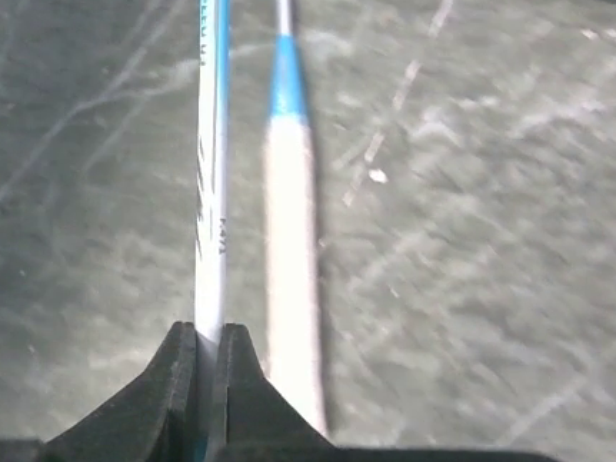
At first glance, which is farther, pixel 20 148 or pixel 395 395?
pixel 20 148

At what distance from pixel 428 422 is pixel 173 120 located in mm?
210

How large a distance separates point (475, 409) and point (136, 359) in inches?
7.11

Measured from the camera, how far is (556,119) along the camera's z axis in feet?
1.063

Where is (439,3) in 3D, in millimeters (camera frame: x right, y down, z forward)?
(66, -116, 333)

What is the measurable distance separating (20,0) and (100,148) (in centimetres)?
10.5

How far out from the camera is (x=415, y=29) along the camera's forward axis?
33.3 centimetres

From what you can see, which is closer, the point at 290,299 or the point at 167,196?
the point at 290,299

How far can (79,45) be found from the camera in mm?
351

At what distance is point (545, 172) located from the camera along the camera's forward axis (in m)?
0.323

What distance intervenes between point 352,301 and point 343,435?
7.0 cm

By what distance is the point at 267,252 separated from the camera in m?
0.333

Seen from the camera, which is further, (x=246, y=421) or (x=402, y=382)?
(x=402, y=382)

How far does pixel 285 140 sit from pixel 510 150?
0.113 meters

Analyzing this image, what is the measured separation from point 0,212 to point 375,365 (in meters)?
0.232

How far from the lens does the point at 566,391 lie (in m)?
0.315

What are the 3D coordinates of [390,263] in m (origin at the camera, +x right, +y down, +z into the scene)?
(0.042, 0.017, 0.327)

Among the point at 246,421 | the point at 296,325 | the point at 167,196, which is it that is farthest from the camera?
the point at 167,196

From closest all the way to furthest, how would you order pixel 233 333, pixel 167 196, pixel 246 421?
pixel 246 421
pixel 233 333
pixel 167 196

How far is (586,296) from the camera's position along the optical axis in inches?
12.49

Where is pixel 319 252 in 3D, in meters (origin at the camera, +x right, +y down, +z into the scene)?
(0.005, 0.012, 0.331)

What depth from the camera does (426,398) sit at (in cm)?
32.0

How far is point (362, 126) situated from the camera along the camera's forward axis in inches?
13.10
